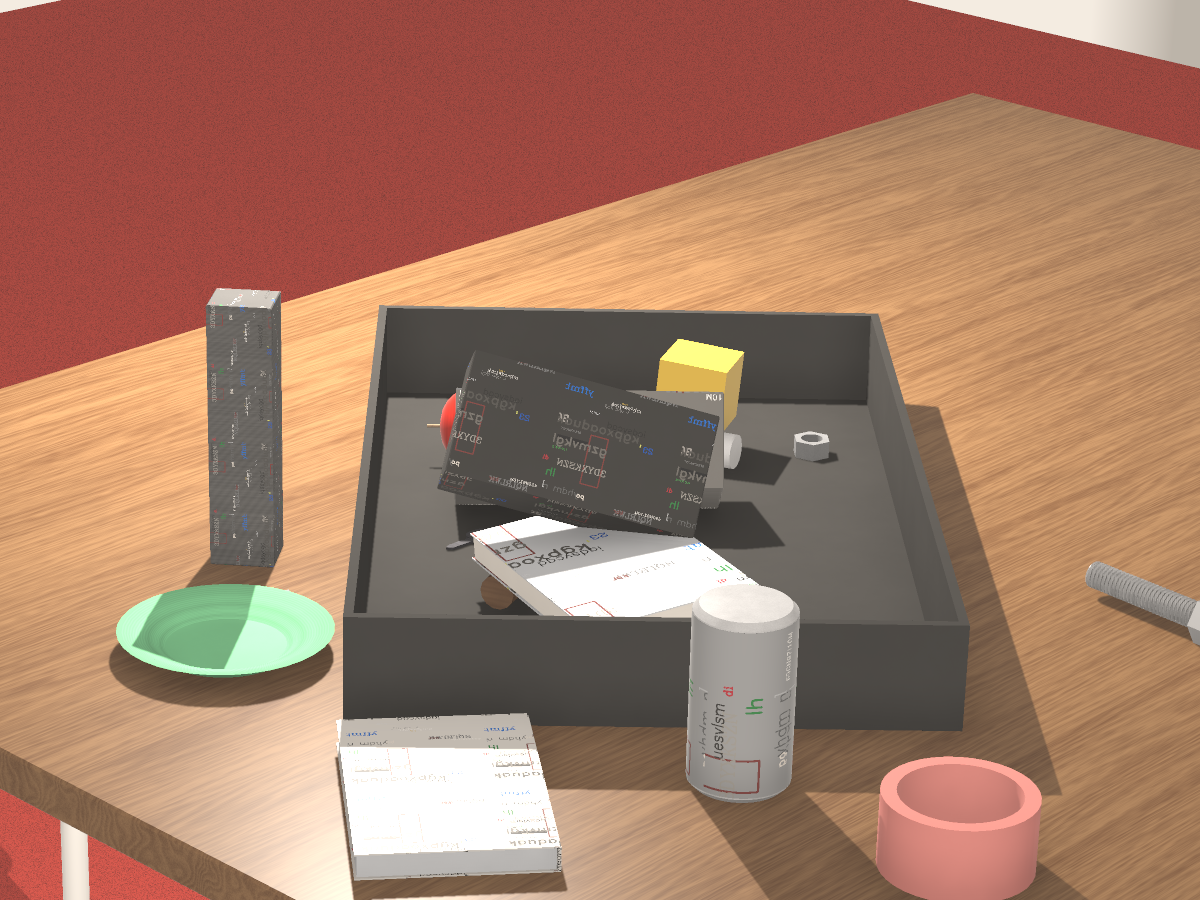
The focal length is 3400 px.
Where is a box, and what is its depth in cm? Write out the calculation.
Position in the image: (577, 450)
Edge pixels: (454, 418), (704, 486)
Size in pixels = sqrt((704 - 454)^2 + (486 - 418)^2) = 259 px
Real size: about 17.9 cm
Distance from the camera = focal length * real size / size in pixels = 3400 * 17.9 / 259 = 235.0 cm
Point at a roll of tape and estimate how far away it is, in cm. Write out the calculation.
Position in the image: (958, 829)
Edge pixels: (878, 824), (1038, 834)
Size in pixels = sqrt((1038 - 878)^2 + (834 - 824)^2) = 160 px
Real size: about 9.3 cm
Distance from the camera = focal length * real size / size in pixels = 3400 * 9.3 / 160 = 197.6 cm
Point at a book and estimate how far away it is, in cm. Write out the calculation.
Position in the image: (445, 797)
Edge pixels: (344, 800), (547, 791)
Size in pixels = sqrt((547 - 344)^2 + (800 - 791)^2) = 203 px
Real size: about 12.3 cm
Distance from the camera = focal length * real size / size in pixels = 3400 * 12.3 / 203 = 206.0 cm
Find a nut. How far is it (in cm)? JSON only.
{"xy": [811, 446], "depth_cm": 261.6}
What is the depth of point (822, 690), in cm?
218.4
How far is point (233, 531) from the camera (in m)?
2.404
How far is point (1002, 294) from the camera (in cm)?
301.0
